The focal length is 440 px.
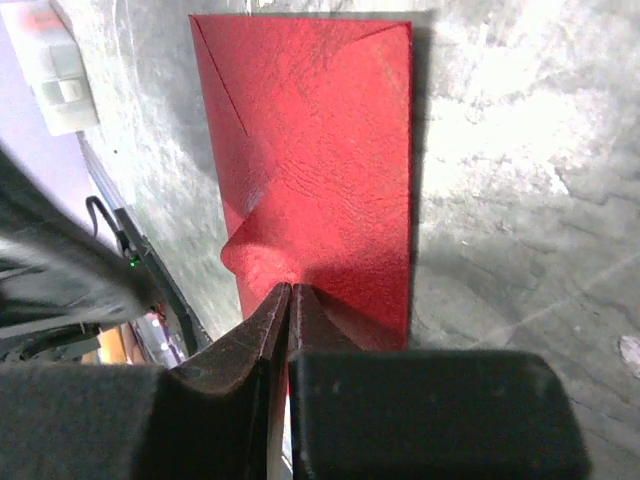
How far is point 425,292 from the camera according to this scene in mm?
101

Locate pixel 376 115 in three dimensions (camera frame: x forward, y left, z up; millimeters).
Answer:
(90, -12, 26)

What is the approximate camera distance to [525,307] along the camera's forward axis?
3.12 inches

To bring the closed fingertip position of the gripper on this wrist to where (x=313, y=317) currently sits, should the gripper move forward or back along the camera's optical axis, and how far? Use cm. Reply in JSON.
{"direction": "back", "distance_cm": 4.1}

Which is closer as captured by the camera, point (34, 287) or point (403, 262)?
point (403, 262)

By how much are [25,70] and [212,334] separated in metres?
0.296

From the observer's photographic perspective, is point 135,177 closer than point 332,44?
No

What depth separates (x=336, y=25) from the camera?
0.091m

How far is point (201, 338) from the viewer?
1.206 ft

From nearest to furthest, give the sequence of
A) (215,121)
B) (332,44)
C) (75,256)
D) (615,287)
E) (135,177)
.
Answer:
(615,287) → (332,44) → (75,256) → (215,121) → (135,177)

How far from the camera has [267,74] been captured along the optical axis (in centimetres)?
12.0

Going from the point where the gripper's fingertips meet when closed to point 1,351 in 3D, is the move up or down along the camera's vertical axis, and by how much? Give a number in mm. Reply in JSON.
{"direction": "down", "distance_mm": 74}

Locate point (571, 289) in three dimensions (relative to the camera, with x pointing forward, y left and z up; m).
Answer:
(0.071, -0.041, -0.008)

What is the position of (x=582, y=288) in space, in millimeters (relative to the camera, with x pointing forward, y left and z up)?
(69, -41, -8)

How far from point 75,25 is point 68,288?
0.979 feet

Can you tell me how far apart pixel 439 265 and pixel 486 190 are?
2.2 centimetres

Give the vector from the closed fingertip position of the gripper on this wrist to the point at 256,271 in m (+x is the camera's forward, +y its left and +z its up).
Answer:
(0.028, 0.017, 0.005)

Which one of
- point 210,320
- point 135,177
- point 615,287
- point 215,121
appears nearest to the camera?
point 615,287

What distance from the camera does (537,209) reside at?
7.0 centimetres

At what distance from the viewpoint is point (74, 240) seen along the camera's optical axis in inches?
5.60

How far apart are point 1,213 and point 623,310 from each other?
16.5 cm

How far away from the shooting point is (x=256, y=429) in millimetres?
65

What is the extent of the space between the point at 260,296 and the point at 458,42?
136 millimetres

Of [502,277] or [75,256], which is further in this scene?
[75,256]

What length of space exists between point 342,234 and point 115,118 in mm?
301

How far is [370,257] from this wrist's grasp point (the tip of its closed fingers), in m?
0.046

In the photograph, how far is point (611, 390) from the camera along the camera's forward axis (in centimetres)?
7.1
